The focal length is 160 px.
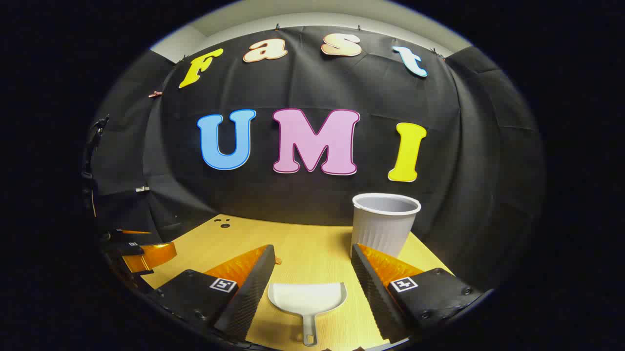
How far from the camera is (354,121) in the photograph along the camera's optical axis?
2.065 feet

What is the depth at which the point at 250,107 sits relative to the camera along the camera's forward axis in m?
0.62

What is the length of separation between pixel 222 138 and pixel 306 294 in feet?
2.59

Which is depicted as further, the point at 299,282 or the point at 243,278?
the point at 299,282

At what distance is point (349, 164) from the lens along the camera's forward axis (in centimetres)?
68.0

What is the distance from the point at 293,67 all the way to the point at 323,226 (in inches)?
36.39

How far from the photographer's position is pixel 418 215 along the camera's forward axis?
732 millimetres

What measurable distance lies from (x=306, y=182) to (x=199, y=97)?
2.697 ft

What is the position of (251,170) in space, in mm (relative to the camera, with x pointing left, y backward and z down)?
(291, -699, -46)

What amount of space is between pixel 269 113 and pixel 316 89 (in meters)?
0.24

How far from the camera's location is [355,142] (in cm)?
65.5

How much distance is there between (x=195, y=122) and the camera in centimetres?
61.5

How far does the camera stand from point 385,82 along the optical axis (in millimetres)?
569

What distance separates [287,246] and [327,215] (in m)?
0.27

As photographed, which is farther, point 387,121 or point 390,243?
point 387,121

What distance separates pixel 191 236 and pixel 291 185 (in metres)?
0.58

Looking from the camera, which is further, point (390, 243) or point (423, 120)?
point (423, 120)

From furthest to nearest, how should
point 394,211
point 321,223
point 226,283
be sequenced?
point 321,223 → point 394,211 → point 226,283

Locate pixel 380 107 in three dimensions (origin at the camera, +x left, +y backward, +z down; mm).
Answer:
(-313, -608, -383)

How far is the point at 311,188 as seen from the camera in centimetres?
71.5

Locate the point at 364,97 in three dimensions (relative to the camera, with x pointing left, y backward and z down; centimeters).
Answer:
(-23.5, -60.1, -42.6)

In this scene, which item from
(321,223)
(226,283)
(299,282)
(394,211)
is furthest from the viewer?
(321,223)

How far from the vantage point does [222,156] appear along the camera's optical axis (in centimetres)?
66.2
